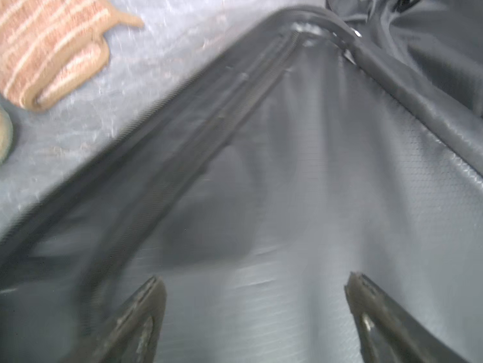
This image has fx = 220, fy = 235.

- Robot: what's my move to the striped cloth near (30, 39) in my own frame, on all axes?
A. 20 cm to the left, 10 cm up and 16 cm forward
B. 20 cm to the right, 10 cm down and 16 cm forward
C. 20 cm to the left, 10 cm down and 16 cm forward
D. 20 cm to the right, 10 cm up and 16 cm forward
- A. 20 cm to the left, 10 cm up and 16 cm forward
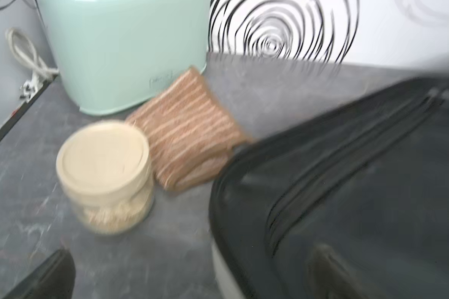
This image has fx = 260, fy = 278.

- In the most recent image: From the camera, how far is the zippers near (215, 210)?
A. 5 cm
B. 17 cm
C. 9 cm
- B. 17 cm
